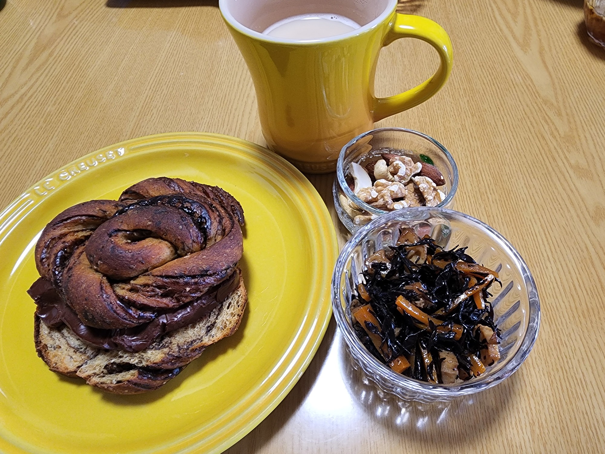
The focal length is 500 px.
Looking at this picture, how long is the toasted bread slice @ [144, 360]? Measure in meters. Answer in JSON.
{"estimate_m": 0.099}
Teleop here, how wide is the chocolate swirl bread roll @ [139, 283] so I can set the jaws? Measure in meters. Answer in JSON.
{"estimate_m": 0.100}
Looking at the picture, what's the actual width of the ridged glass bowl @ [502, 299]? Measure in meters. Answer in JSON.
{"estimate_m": 0.107}
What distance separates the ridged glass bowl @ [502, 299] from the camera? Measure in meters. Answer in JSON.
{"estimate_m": 0.255}
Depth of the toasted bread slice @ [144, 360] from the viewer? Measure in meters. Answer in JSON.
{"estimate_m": 0.247}
